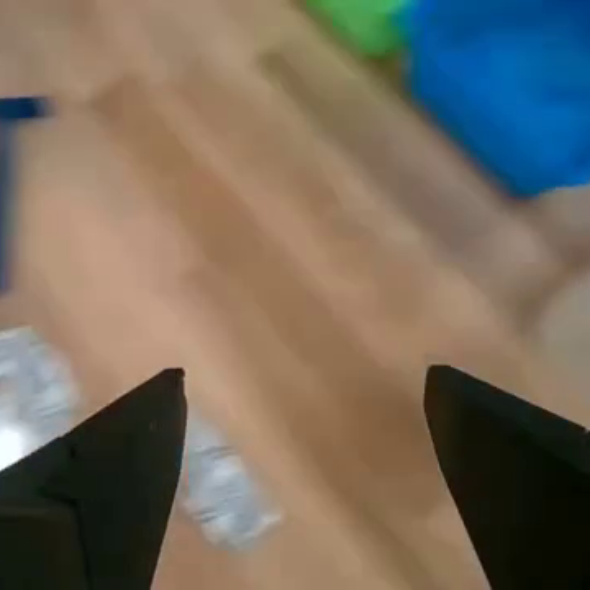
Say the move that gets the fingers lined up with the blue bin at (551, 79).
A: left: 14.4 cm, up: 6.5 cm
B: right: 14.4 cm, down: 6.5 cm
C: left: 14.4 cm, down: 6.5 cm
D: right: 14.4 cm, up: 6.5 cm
D: right: 14.4 cm, up: 6.5 cm

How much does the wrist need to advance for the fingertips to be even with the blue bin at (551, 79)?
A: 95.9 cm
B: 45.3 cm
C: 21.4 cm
C: 21.4 cm

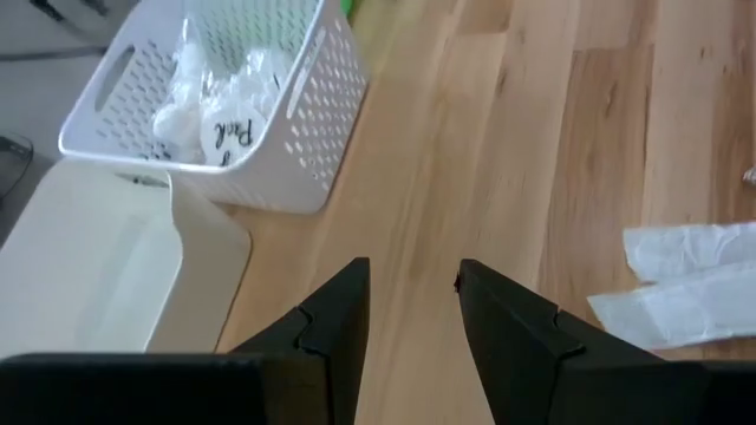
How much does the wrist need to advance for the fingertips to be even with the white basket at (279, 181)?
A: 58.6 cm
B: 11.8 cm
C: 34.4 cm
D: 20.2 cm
B: 11.8 cm

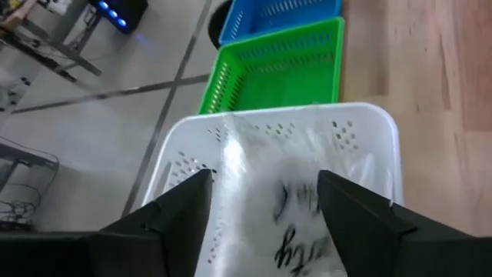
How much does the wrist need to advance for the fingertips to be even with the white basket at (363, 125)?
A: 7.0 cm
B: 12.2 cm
A: 7.0 cm

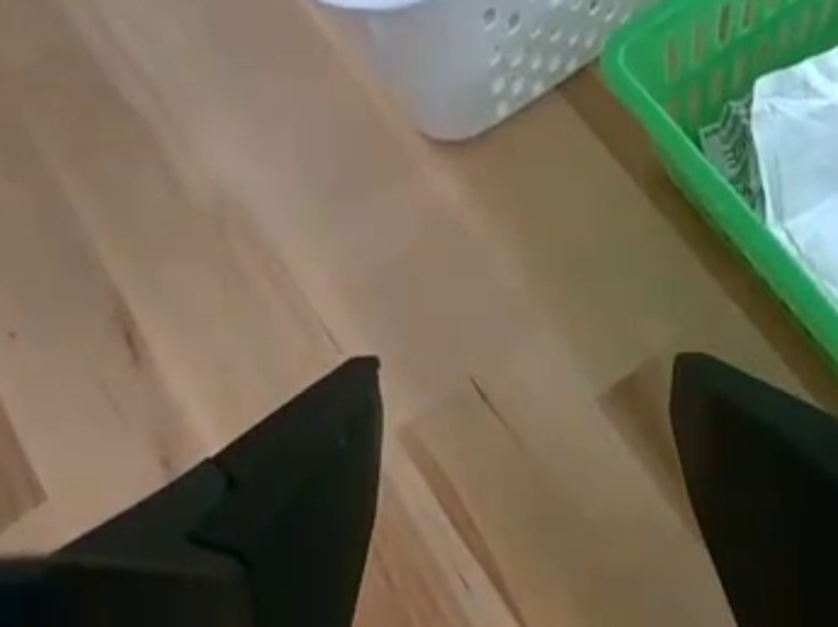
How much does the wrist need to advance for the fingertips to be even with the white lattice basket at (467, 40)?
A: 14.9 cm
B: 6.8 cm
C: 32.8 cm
B: 6.8 cm

